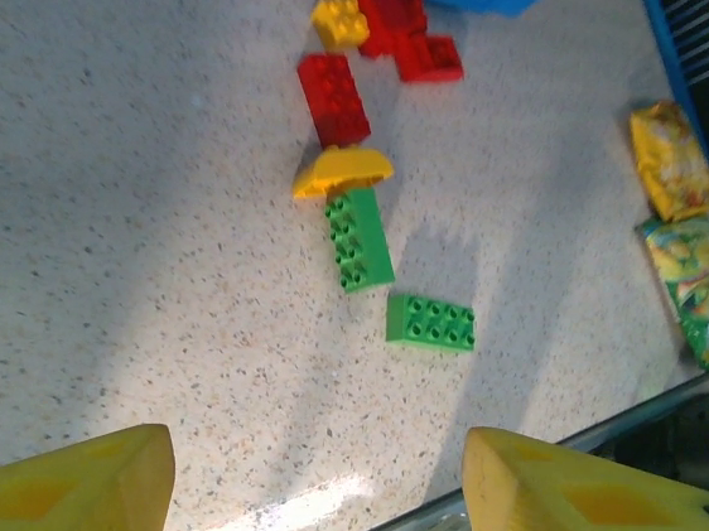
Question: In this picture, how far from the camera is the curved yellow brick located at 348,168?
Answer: 12.3 in

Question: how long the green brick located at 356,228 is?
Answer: 2.5 in

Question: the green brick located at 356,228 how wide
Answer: 1.3 in

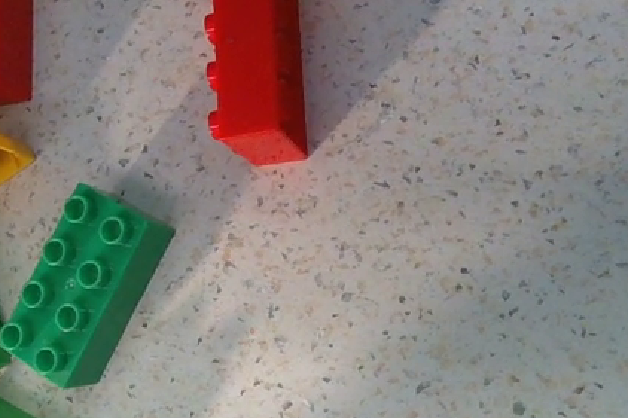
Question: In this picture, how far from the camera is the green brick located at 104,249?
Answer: 7.6 in

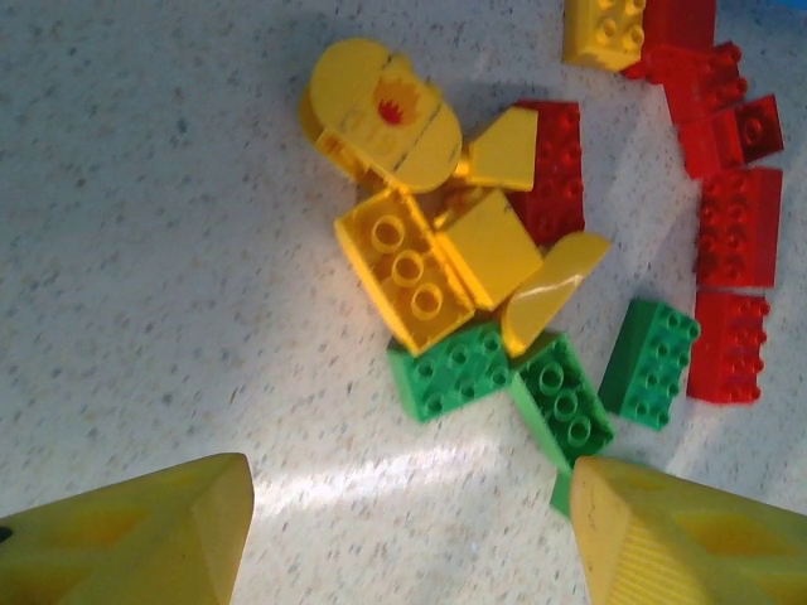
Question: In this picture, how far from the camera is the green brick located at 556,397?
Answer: 9.0 in

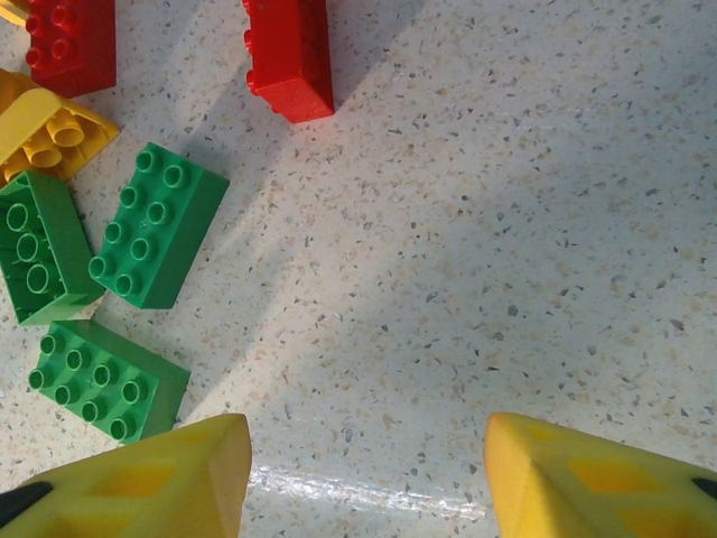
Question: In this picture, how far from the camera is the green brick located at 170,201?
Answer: 7.0 in

